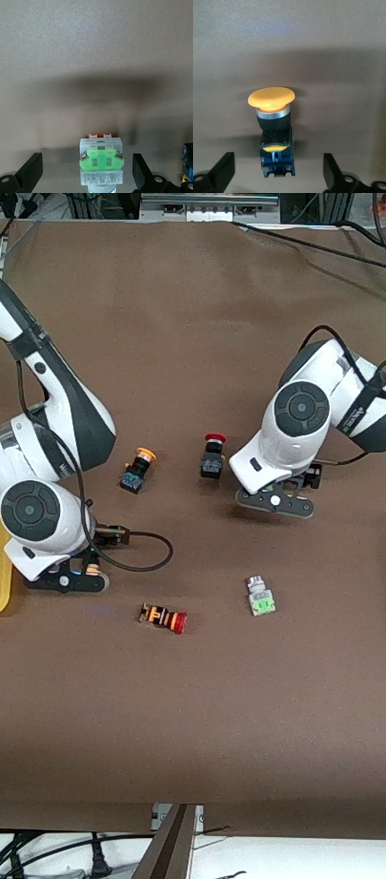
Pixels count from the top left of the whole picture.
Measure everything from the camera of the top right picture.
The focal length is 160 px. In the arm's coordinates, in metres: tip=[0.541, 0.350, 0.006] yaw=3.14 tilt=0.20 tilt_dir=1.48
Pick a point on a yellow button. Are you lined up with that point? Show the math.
Yellow button: at (273, 123)
Where the gripper would land: (280, 157)
Error right in the image ~ -0.003 m
Error up in the image ~ 0.050 m
Image right, in the arm's axes = (cos(yaw), sin(yaw)) = (cos(3.14), sin(3.14)) = (-1.000, 0.002)
Image up, in the arm's axes = (-sin(yaw), cos(yaw)) = (-0.002, -1.000)
Move = error right * image right + error up * image up = -0.003 * (-1.000, 0.002) + 0.050 * (-0.002, -1.000) = (0.003, -0.050) m
Goal = tip + move = (0.541, 0.350) + (0.003, -0.050) = (0.544, 0.300) m
Distance to move = sqrt(0.003**2 + (-0.050)**2) = 0.050 m
Lined up (within 0.02 m)? 0.050 >= 0.02, so no
